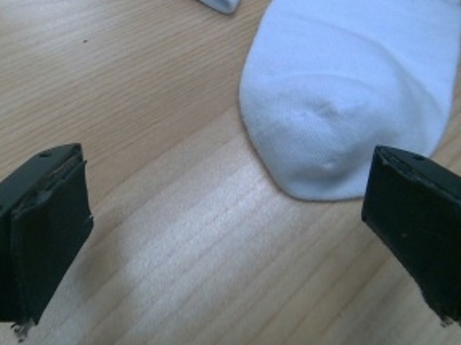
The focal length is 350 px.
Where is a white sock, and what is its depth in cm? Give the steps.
Location: (354, 58)
Opposite edges: (241, 89), (452, 89)
Size in pixels = 452 − 241 = 211 px
Real size ≈ 8.6 cm
Depth = focal length × real size ÷ size in pixels = 350 × 8.6 ÷ 211 = 14.3 cm
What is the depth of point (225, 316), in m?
0.104
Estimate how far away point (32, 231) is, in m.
0.070
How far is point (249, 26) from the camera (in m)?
0.158
